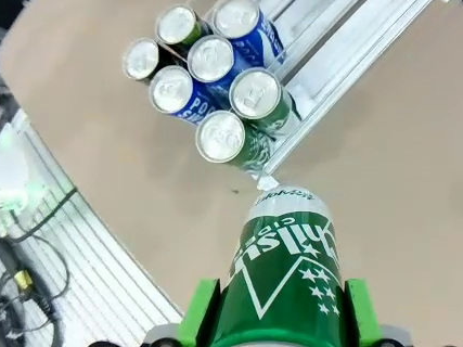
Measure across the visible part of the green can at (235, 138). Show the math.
Actual size ≈ 4.4 cm
Opposite edges: (220, 163), (245, 125)
Size in the image = √((245 - 220)² + (163 - 125)²) = 45 px
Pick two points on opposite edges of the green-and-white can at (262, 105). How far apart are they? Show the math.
Actual size ≈ 4.6 cm
Opposite edges: (248, 120), (282, 86)
Size in the image = √((282 - 248)² + (120 - 86)²) = 48 px
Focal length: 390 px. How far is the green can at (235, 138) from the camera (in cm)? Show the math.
Depth = focal length · actual size / size in the image = 390 · 4.4 / 45 = 38.1 cm
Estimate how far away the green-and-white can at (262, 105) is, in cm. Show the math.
Depth = focal length · actual size / size in the image = 390 · 4.6 / 48 = 37.4 cm
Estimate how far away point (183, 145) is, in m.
0.544
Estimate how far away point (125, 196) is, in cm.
56.7
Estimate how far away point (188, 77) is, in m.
0.387
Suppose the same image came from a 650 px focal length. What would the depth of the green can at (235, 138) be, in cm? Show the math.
Depth = focal length · actual size / size in the image = 650 · 4.4 / 45 = 63.6 cm
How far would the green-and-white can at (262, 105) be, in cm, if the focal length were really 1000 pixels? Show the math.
Depth = focal length · actual size / size in the image = 1000 · 4.6 / 48 = 95.8 cm
